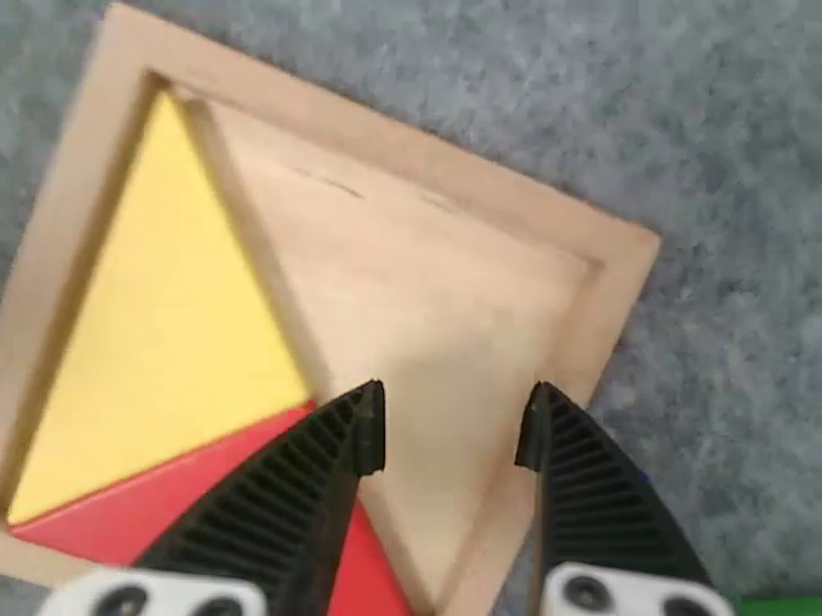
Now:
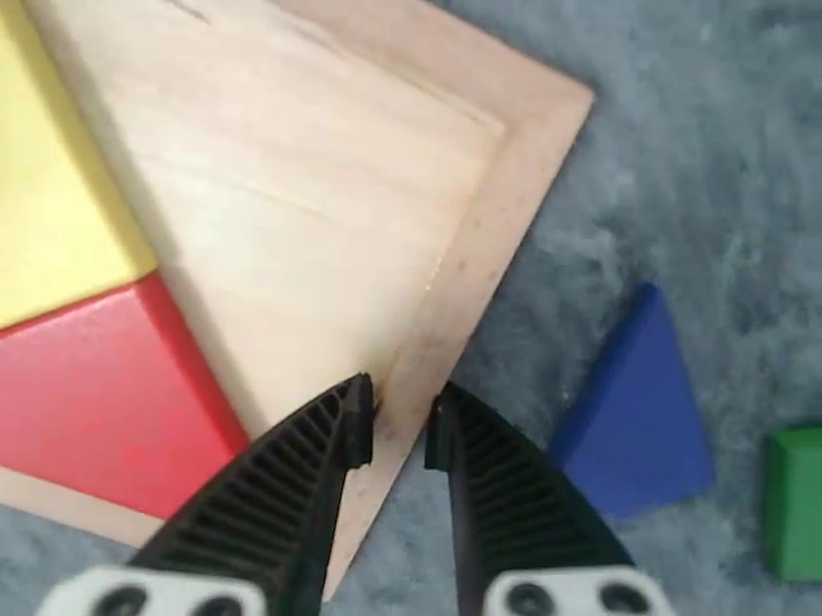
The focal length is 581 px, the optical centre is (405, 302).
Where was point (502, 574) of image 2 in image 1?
on the gripper
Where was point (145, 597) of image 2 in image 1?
on the gripper
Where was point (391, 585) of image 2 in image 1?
out of view
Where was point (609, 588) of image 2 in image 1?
on the gripper
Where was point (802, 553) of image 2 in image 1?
out of view
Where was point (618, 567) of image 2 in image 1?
on the gripper
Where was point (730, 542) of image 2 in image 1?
out of view
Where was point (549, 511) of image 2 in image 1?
on the gripper
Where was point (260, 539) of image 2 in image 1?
on the gripper
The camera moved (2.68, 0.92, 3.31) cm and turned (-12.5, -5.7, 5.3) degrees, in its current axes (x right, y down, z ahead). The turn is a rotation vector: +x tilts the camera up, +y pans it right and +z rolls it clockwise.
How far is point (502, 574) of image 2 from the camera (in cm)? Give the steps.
In image 1: it moves with the camera, so can't triangulate
Depth by eye ≈ 7.8 cm
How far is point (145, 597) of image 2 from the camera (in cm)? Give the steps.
In image 1: it moves with the camera, so can't triangulate
Depth by eye ≈ 7.2 cm
